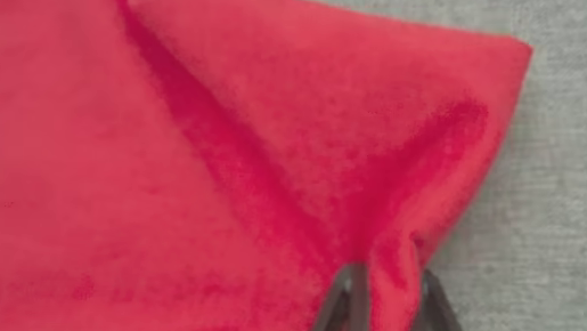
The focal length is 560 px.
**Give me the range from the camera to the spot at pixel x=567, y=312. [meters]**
0.088 m

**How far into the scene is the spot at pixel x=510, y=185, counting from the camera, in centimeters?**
10.6 cm

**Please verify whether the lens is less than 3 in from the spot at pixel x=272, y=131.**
no

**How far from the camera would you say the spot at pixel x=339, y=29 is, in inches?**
4.4 in

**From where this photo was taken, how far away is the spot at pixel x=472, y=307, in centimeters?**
9.3 cm

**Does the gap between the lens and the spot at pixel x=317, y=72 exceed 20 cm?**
no

